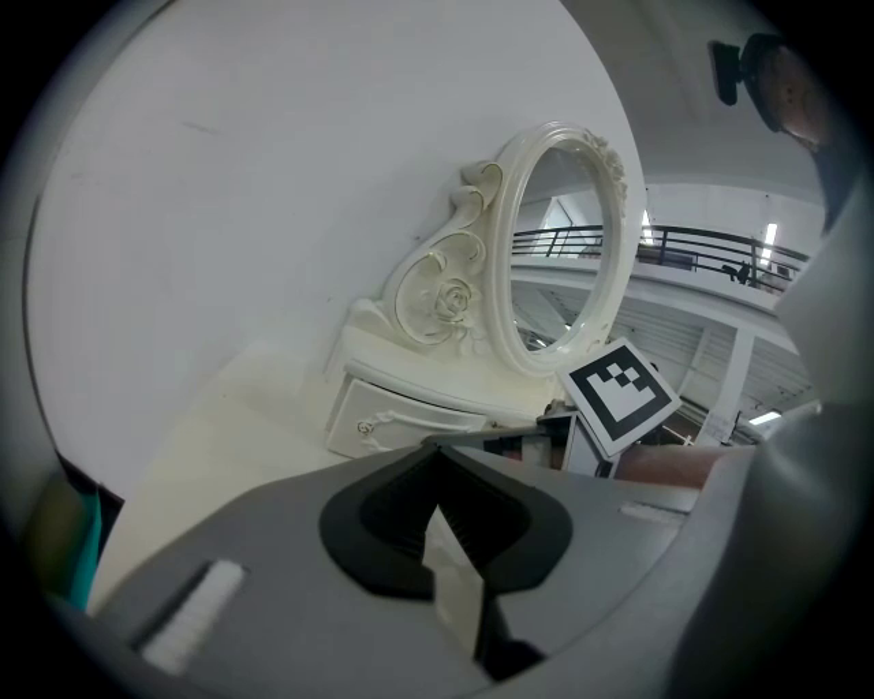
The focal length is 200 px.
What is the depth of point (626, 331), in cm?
318.5
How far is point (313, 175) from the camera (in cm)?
20.1
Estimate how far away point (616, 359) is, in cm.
11.1
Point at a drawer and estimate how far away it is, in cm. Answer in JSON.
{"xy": [374, 421], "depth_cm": 18.9}
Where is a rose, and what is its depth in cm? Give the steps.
Pixel: (454, 295)
Edge pixels: (446, 321), (459, 280)
Span in the image = √((459 − 446)² + (321 − 280)²) = 43 px
True span ≈ 6.3 cm
Distance = focal length × true span ÷ span in the image = 200 × 6.3 ÷ 43 = 29.3 cm
